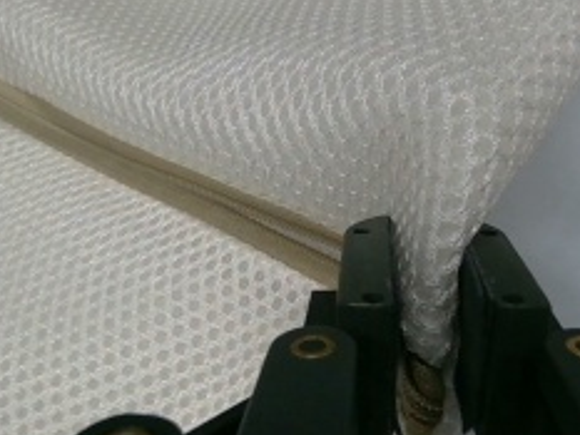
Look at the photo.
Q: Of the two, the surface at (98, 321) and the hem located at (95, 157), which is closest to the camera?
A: The surface at (98, 321) is closer to the camera.
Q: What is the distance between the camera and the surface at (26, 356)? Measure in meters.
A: Roughly 0.147 meters.
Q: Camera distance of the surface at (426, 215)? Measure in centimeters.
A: 9.7 centimeters.
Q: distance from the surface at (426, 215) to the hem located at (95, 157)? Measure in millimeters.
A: Roughly 122 millimeters in a straight line.
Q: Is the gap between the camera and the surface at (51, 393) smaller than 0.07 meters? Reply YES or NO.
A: NO.
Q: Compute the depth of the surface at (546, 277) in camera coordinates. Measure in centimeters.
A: About 12.6 centimeters.
